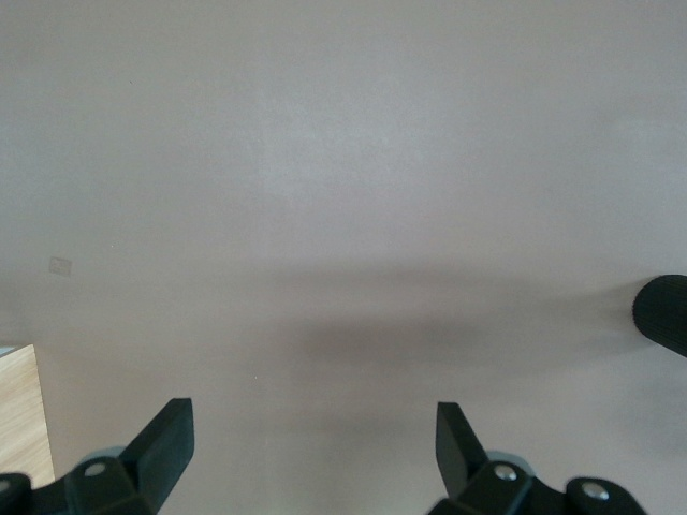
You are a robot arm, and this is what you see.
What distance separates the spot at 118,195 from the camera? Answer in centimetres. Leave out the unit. 53.8
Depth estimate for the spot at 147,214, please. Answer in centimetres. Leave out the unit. 54.1
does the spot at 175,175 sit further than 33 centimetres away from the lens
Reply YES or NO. YES.
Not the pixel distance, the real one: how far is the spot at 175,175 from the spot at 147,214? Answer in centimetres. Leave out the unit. 6.4
